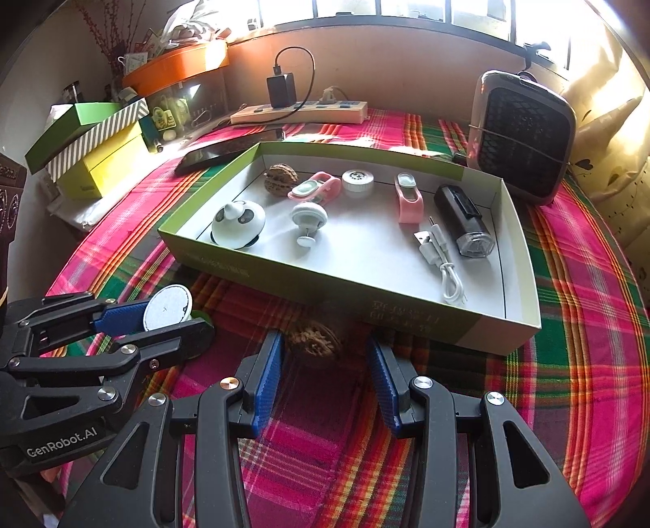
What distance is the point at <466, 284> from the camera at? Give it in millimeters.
144 mm
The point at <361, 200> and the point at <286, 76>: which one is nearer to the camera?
the point at <361, 200>
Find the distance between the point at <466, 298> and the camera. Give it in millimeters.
137 mm
